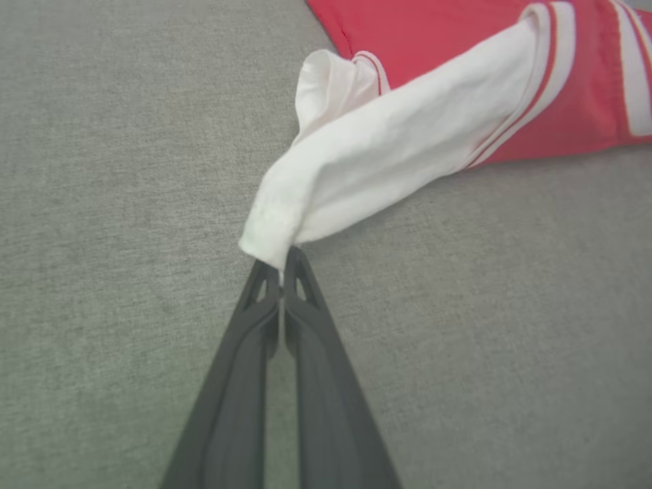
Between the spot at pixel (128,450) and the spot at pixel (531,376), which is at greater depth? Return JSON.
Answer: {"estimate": "spot at pixel (531,376)"}
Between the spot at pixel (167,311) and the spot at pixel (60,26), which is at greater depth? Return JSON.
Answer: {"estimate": "spot at pixel (60,26)"}
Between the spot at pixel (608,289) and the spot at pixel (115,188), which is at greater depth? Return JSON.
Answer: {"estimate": "spot at pixel (608,289)"}
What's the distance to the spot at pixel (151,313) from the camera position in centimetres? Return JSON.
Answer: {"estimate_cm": 12.1}
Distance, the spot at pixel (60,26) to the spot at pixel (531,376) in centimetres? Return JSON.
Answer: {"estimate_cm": 33.4}
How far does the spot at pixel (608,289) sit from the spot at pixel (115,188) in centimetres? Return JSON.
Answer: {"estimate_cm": 24.1}
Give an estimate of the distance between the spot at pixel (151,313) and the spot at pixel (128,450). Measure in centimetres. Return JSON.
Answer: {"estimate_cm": 4.6}
